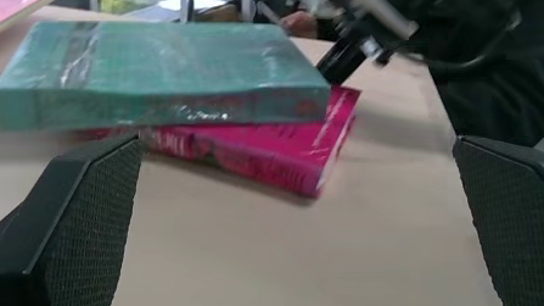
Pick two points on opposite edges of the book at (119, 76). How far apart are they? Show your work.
True span: about 23.7 cm
Edges: (0, 76), (321, 76)
Span in pixels = 321 - 0 = 321 px
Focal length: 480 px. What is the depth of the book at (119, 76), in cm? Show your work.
Distance from the camera = focal length * true span / span in pixels = 480 * 23.7 / 321 = 35.4 cm
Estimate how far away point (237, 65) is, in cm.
39.4
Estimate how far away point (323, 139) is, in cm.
34.8
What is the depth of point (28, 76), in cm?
33.9
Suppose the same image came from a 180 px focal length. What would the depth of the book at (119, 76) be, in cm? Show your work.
Distance from the camera = focal length * true span / span in pixels = 180 * 23.7 / 321 = 13.3 cm
